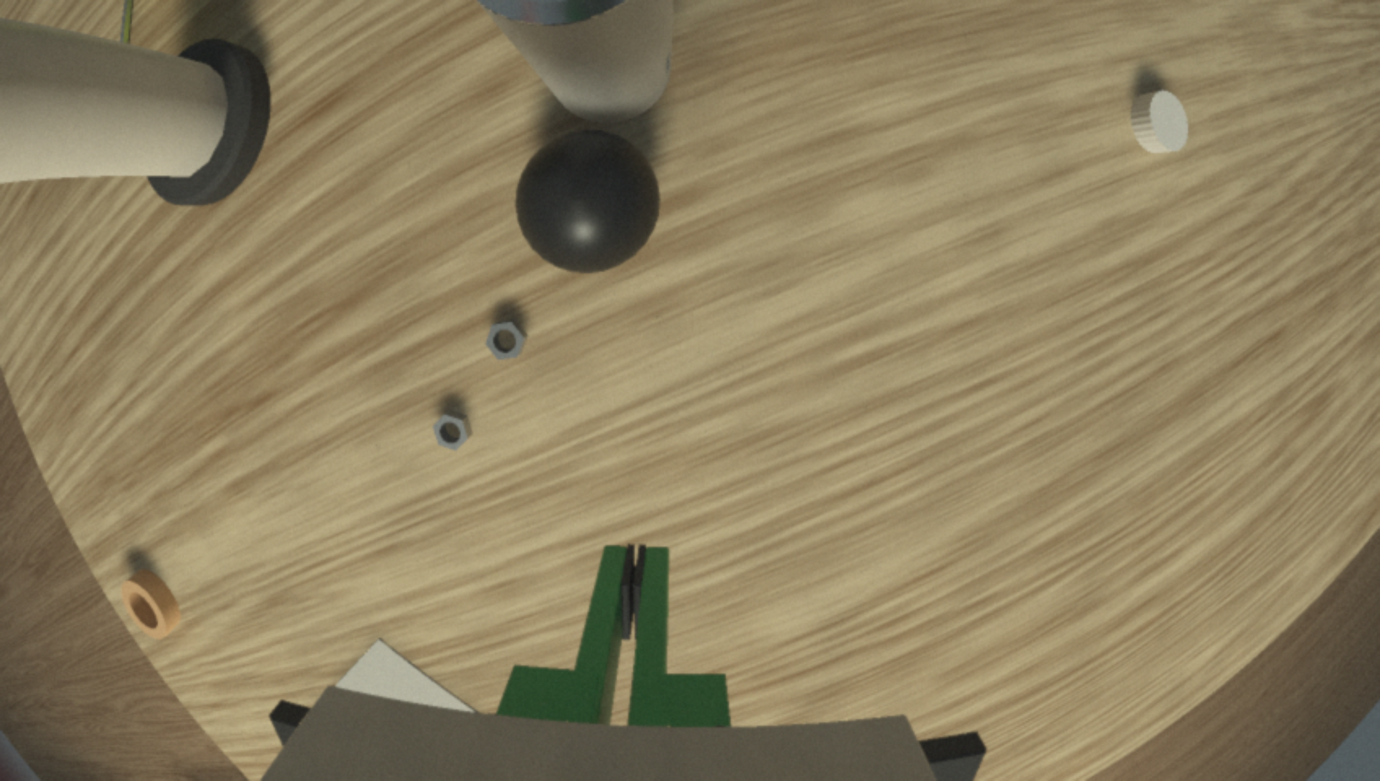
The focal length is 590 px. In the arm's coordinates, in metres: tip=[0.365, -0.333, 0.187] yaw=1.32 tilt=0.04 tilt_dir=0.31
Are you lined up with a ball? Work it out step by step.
Ball: at (588, 200)
Spot straight below the gripper: (649, 426)
Error right in the picture ≈ -0.020 m
Error up in the picture ≈ 0.099 m
Picture right, in the arm's axes = (cos(yaw), sin(yaw)) = (cos(1.32), sin(1.32)) = (0.248, 0.969)
Picture up, in the arm's axes = (-sin(yaw), cos(yaw)) = (-0.969, 0.248)
Move = error right * picture right + error up * picture up = -0.020 * (0.248, 0.969) + 0.099 * (-0.969, 0.248) = (-0.101, 0.005) m
Target = tip + move = (0.365, -0.333) + (-0.101, 0.005) = (0.264, -0.328) m
Distance to move = sqrt((-0.101)^2 + 0.005^2) = 0.101 m
Lined up (within 0.02 m)? 0.101 >= 0.02, so no
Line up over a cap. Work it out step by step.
Cap: at (1159, 122)
Spot straight below the gripper: (649, 426)
Error right in the picture ≈ 0.267 m
Error up in the picture ≈ 0.174 m
Picture right, in the arm's axes = (cos(yaw), sin(yaw)) = (cos(1.32), sin(1.32)) = (0.248, 0.969)
Picture up, in the arm's axes = (-sin(yaw), cos(yaw)) = (-0.969, 0.248)
Move = error right * picture right + error up * picture up = 0.267 * (0.248, 0.969) + 0.174 * (-0.969, 0.248) = (-0.102, 0.302) m
Target = tip + move = (0.365, -0.333) + (-0.102, 0.302) = (0.263, -0.031) m
Distance to move = sqrt((-0.102)^2 + 0.302^2) = 0.319 m
Lined up already (within 0.02 m)? 0.319 >= 0.02, so no
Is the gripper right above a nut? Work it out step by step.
Nut: at (495, 342)
Spot straight below the gripper: (649, 426)
Error right in the picture ≈ -0.070 m
Error up in the picture ≈ 0.040 m
Picture right, in the arm's axes = (cos(yaw), sin(yaw)) = (cos(1.32), sin(1.32)) = (0.248, 0.969)
Picture up, in the arm's axes = (-sin(yaw), cos(yaw)) = (-0.969, 0.248)
Move = error right * picture right + error up * picture up = -0.070 * (0.248, 0.969) + 0.040 * (-0.969, 0.248) = (-0.056, -0.058) m
Target = tip + move = (0.365, -0.333) + (-0.056, -0.058) = (0.309, -0.391) m
Distance to move = sqrt((-0.056)^2 + (-0.058)^2) = 0.081 m
Lined up (within 0.02 m)? 0.081 >= 0.02, so no
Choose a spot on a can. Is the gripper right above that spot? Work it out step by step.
Can: at (593, 51)
Spot straight below the gripper: (649, 426)
Error right in the picture ≈ -0.013 m
Error up in the picture ≈ 0.137 m
Picture right, in the arm's axes = (cos(yaw), sin(yaw)) = (cos(1.32), sin(1.32)) = (0.248, 0.969)
Picture up, in the arm's axes = (-sin(yaw), cos(yaw)) = (-0.969, 0.248)
Move = error right * picture right + error up * picture up = -0.013 * (0.248, 0.969) + 0.137 * (-0.969, 0.248) = (-0.136, 0.021) m
Target = tip + move = (0.365, -0.333) + (-0.136, 0.021) = (0.229, -0.312) m
Distance to move = sqrt((-0.136)^2 + 0.021^2) = 0.138 m
Lined up (within 0.02 m)? 0.138 >= 0.02, so no
